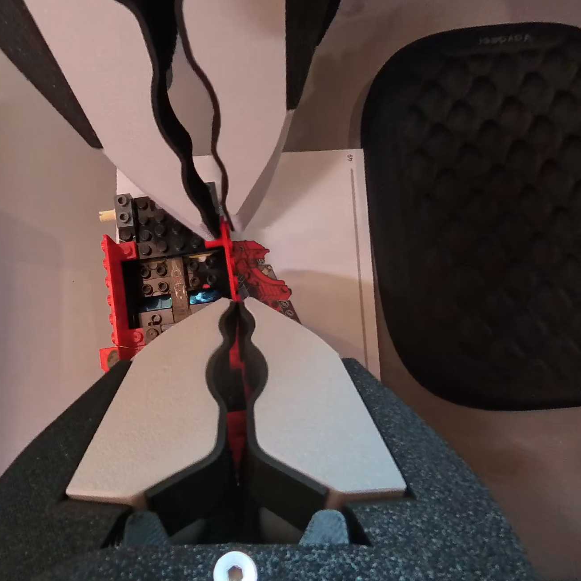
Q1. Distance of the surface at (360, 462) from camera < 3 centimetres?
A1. No.

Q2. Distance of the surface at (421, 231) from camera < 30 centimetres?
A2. Yes.

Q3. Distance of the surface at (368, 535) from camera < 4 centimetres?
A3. No.

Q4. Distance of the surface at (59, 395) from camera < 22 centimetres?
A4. Yes.

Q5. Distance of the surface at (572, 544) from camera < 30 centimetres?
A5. Yes.

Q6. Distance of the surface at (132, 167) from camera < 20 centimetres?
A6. Yes.

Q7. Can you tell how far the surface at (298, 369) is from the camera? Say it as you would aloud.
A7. Nine centimetres.

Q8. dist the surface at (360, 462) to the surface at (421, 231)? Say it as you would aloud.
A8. Thirteen centimetres.

